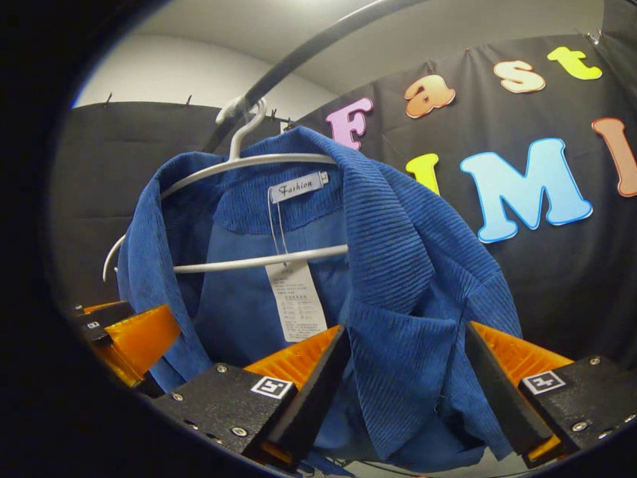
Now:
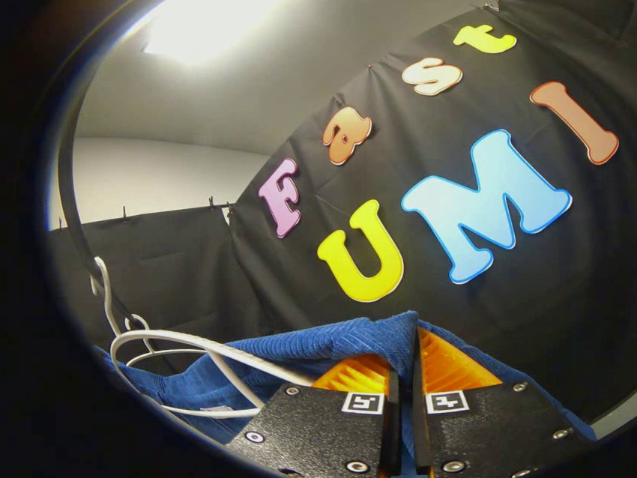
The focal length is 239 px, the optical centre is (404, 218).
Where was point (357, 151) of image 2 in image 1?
[433, 112]
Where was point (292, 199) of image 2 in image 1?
[358, 132]
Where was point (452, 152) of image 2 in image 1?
[514, 141]
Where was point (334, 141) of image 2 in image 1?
[415, 98]
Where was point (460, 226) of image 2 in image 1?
[501, 197]
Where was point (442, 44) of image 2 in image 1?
[537, 54]
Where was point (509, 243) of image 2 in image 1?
[533, 225]
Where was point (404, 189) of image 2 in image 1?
[465, 154]
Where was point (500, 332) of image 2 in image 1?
hidden
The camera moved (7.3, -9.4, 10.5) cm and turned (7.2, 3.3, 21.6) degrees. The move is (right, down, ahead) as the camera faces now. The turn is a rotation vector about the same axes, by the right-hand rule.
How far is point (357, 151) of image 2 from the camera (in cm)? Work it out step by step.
In image 1: (433, 112)
Lens distortion: too large to triangulate
Estimated depth ≈ 79.2 cm
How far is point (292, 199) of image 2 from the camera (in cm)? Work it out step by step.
In image 1: (358, 132)
Lens distortion: too large to triangulate
Estimated depth ≈ 88.9 cm
